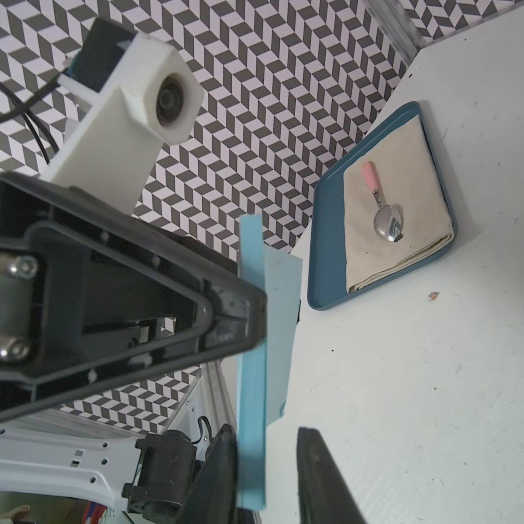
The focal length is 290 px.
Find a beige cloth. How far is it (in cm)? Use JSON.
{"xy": [400, 157], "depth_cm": 42.1}
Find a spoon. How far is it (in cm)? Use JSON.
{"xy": [389, 215], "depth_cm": 38.1}
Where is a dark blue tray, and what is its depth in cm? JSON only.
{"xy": [328, 257], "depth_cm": 46.4}
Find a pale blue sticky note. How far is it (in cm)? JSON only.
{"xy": [249, 448], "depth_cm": 8.1}
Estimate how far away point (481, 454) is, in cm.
21.4
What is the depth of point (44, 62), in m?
0.430
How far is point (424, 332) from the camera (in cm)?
28.9
